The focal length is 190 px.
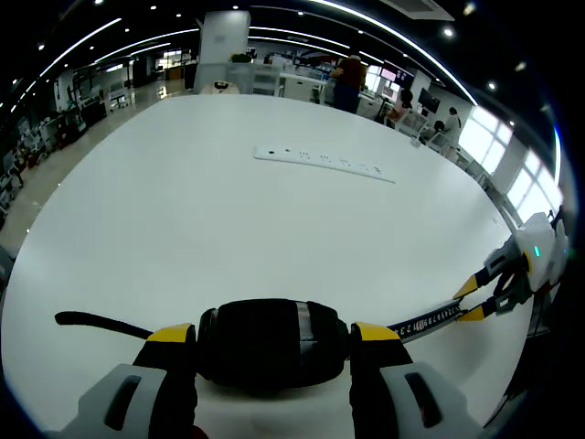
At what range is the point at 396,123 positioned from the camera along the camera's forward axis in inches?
77.71

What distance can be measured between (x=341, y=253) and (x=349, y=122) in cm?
63.8

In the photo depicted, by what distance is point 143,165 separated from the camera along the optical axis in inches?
10.10

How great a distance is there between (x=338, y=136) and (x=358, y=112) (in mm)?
2689

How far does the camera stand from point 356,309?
167 millimetres

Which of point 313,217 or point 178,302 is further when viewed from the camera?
point 313,217

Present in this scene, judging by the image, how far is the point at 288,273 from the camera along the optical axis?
0.182 meters

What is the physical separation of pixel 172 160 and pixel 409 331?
0.404 metres

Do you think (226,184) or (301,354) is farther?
(226,184)

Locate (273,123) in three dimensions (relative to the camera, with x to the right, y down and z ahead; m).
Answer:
(-0.019, -0.279, 0.445)

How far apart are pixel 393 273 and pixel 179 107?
725 millimetres

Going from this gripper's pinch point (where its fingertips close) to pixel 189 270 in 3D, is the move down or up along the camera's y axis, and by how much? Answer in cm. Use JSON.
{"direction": "up", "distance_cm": 2.2}

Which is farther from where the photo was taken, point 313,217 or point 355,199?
point 355,199

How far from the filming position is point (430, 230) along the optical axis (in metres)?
0.277

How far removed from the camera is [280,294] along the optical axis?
0.167 meters

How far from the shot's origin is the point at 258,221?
0.218 m

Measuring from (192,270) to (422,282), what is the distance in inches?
10.82

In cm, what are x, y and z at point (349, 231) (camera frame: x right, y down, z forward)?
(8.6, 0.1, 23.3)

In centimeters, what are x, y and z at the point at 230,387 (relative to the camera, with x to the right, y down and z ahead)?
(-3.8, 11.8, 10.7)

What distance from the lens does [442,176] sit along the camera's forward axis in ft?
1.751

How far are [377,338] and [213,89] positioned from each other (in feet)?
4.833

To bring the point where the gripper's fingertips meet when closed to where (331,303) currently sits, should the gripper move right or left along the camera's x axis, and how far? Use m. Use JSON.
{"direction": "right", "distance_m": 0.043}

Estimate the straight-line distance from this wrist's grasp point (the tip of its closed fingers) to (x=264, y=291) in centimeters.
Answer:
5.4

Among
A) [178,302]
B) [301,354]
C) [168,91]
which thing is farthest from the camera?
[168,91]

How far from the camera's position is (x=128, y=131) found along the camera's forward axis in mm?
349

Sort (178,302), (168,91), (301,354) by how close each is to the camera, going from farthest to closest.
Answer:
(168,91)
(178,302)
(301,354)

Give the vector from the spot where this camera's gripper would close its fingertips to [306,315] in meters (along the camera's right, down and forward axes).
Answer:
(0.007, -0.022, -0.039)
